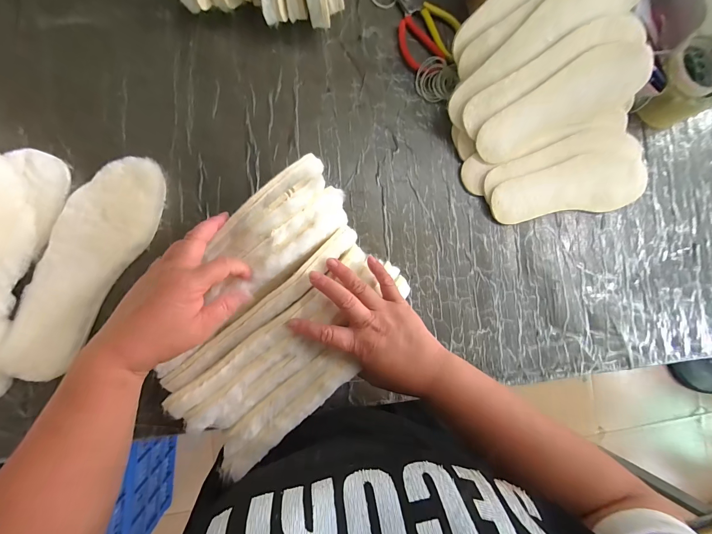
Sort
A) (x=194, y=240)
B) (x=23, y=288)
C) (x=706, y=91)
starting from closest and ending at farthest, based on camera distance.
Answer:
(x=194, y=240) < (x=23, y=288) < (x=706, y=91)

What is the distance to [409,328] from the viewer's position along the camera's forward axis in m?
0.331

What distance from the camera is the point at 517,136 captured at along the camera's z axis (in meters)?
0.465

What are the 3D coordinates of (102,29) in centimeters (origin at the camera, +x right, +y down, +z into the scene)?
(-32.5, -30.5, 41.3)

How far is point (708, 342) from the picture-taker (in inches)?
20.18

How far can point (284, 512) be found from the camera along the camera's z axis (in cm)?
20.3

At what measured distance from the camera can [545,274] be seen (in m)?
0.486

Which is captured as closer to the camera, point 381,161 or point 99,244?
point 99,244

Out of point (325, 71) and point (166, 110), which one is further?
point (325, 71)

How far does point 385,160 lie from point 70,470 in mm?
463

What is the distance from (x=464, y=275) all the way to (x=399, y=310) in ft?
0.584

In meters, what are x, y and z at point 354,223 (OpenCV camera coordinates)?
(-0.002, -0.061, 0.456)

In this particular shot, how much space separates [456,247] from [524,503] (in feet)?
1.040

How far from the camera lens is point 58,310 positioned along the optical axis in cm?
36.6

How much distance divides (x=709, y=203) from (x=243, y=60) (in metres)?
0.762

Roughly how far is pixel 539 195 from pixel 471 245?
0.428 ft

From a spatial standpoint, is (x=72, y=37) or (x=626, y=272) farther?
(x=626, y=272)

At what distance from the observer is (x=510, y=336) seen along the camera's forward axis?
472 millimetres

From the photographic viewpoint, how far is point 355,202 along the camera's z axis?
0.459 metres

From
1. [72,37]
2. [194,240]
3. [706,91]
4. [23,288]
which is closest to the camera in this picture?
[194,240]

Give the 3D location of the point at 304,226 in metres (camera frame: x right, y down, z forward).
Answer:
(-0.057, -0.045, 0.355)

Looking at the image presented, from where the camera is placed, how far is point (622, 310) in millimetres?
497

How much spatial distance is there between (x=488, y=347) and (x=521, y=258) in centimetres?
14.4
